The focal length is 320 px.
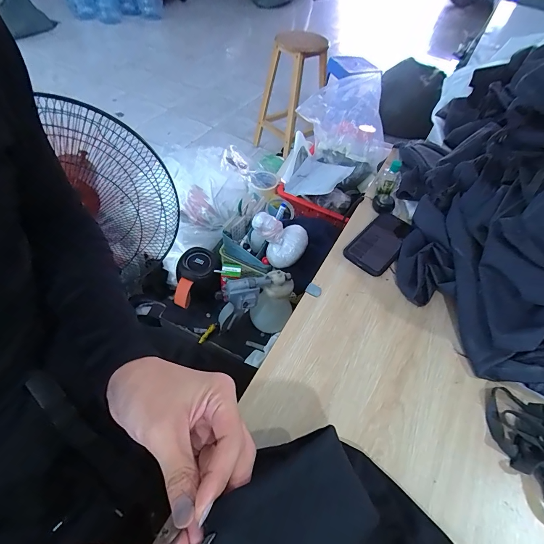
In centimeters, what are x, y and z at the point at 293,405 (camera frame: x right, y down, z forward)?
(2.7, 16.9, 40.0)

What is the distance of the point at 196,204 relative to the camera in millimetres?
1298

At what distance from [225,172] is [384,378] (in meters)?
1.196

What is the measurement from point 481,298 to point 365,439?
0.281 meters

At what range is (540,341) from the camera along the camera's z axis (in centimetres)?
42.7

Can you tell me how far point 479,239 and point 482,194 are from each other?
2.79 inches

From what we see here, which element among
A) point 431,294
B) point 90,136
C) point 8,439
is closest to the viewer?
point 8,439

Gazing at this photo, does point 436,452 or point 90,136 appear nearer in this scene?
point 436,452

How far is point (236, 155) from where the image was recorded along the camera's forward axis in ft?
5.260

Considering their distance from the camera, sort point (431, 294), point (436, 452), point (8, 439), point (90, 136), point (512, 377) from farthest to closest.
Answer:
point (90, 136) > point (431, 294) > point (512, 377) > point (436, 452) > point (8, 439)

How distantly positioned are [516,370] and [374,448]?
23.4cm

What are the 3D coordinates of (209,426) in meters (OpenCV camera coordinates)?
(-0.054, 0.132, 0.269)

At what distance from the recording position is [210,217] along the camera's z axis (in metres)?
1.306

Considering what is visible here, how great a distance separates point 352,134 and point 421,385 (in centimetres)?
94.9

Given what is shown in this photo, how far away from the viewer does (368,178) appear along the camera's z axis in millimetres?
1020

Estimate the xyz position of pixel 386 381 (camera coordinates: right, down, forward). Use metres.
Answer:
(0.155, 0.149, 0.429)

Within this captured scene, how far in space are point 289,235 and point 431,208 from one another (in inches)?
13.15

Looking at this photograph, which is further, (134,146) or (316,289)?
(134,146)

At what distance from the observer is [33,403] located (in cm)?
33.4

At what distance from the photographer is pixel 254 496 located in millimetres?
223

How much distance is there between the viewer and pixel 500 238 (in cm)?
45.6

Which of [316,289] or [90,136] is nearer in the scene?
[316,289]

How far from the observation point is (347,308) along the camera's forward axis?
492 mm
